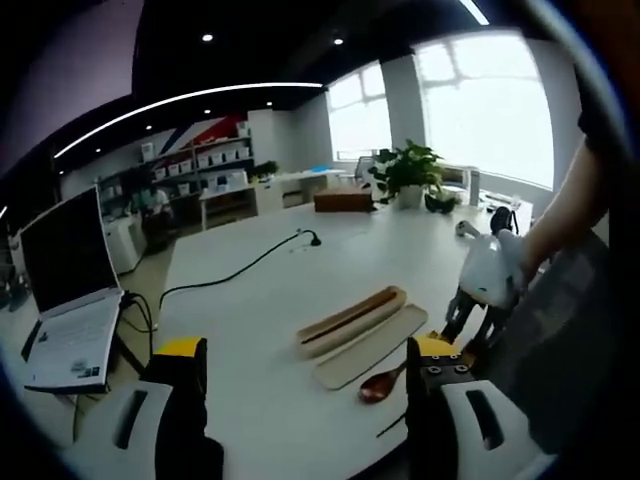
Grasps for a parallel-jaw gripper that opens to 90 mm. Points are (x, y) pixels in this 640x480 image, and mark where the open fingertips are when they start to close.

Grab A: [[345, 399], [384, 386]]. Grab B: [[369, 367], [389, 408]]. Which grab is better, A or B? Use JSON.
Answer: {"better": "B", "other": "finger_hits_object"}

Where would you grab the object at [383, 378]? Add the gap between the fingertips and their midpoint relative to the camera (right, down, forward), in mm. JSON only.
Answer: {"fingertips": [[371, 371], [390, 402]], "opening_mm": 64, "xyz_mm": [94, 206, 243]}

